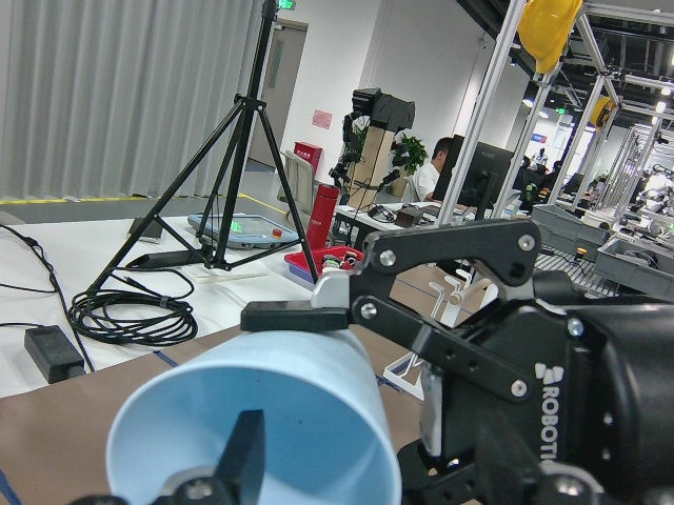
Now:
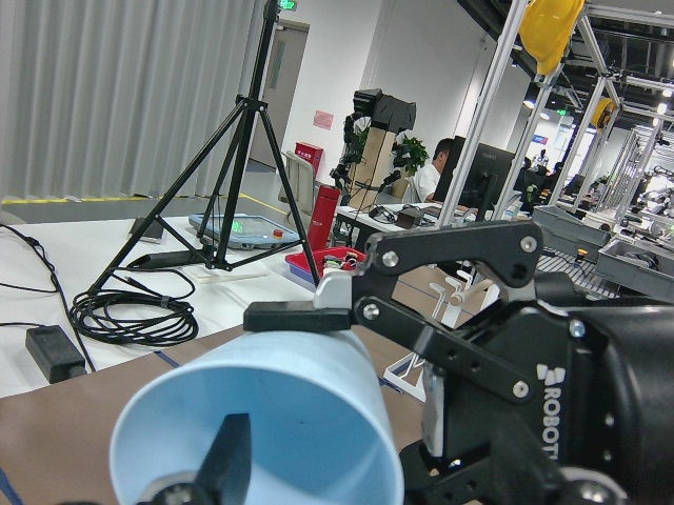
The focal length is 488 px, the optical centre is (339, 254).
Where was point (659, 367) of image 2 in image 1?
on the gripper
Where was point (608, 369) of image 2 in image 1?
on the gripper
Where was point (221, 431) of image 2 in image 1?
on the gripper
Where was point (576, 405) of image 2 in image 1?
on the gripper
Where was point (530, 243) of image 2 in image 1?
moved
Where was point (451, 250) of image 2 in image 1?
moved
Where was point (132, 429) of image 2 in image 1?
moved
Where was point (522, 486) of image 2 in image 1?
on the gripper
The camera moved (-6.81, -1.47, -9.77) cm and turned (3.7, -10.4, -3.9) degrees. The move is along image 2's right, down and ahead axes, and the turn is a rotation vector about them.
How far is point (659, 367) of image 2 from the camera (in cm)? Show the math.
Match in image 1: it moves with the camera, so can't triangulate
Estimated depth: about 16.6 cm
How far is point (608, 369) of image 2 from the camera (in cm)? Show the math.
Match in image 1: it moves with the camera, so can't triangulate
Estimated depth: about 17.3 cm
